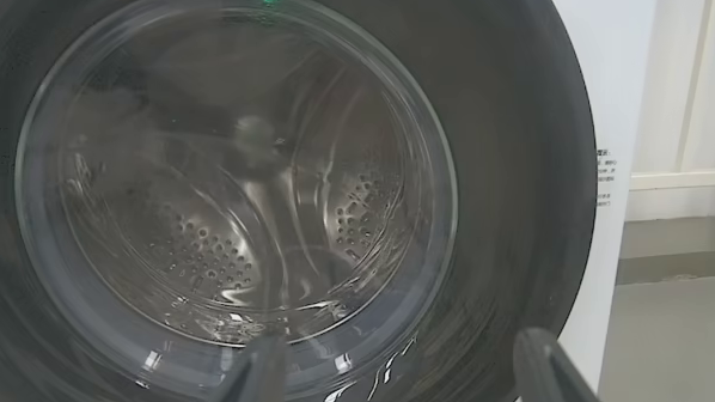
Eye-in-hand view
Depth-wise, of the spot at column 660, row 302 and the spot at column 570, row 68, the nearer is the spot at column 570, row 68.
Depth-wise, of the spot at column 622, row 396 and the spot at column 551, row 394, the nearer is the spot at column 551, row 394.
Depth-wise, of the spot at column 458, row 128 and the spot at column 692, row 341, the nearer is the spot at column 458, row 128.
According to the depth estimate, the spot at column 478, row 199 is 0.43 m from the camera.
